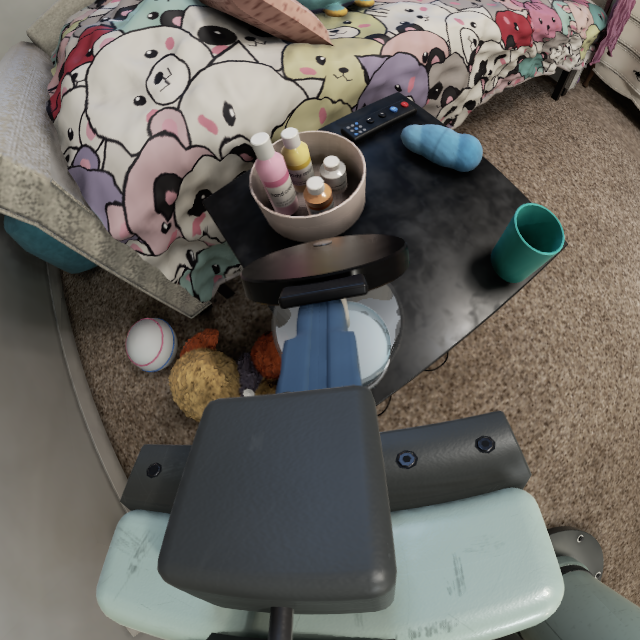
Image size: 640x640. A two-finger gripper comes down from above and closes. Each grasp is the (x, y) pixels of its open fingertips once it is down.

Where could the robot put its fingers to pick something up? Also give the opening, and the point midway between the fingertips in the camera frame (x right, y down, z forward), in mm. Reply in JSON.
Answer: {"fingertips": [[504, 215], [554, 264]], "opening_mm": 90, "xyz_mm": [265, -101, 348]}

